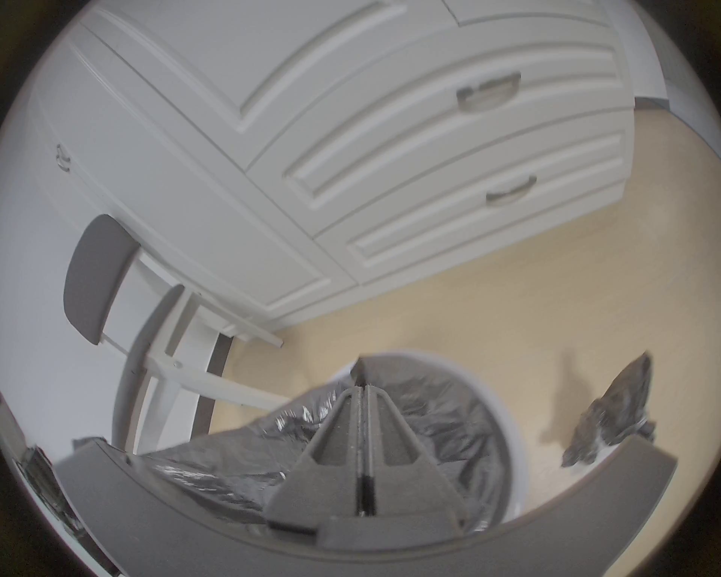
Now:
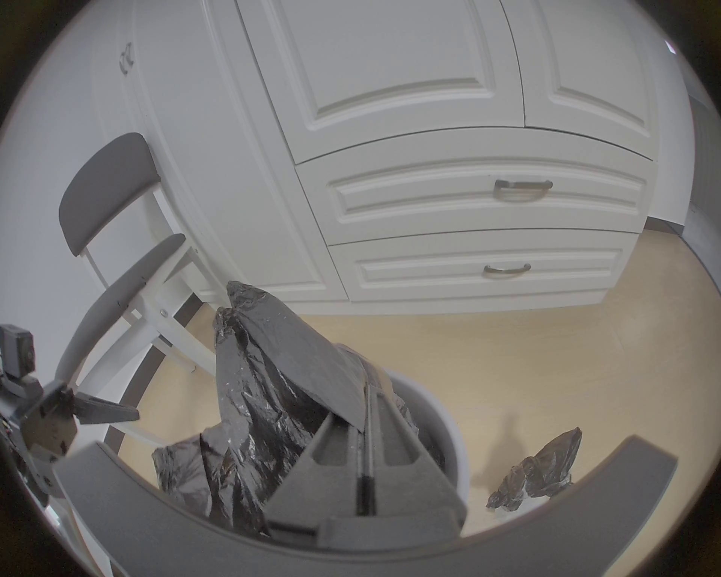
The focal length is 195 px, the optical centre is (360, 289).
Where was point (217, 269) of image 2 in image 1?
[227, 302]
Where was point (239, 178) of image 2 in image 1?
[203, 210]
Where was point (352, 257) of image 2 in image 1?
[341, 239]
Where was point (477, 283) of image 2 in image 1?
[485, 216]
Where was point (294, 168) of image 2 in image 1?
[245, 176]
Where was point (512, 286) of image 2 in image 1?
[524, 208]
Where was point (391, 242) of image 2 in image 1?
[373, 207]
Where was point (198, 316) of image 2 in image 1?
[232, 351]
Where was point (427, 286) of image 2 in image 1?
[431, 240]
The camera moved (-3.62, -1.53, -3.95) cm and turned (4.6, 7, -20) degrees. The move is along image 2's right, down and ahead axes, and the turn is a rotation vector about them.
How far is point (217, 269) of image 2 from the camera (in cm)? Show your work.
In image 1: (227, 302)
Lens distortion: too large to triangulate
Estimated depth: about 58.7 cm
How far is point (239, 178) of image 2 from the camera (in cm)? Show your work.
In image 1: (203, 210)
Lens distortion: too large to triangulate
Estimated depth: about 34.5 cm
